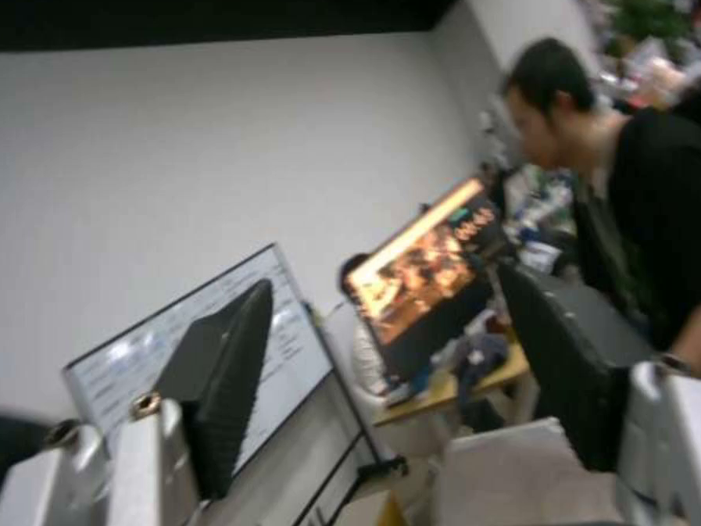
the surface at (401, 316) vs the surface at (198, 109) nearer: surface at (401, 316)
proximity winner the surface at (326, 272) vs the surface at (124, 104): surface at (124, 104)
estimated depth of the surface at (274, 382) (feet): 8.8
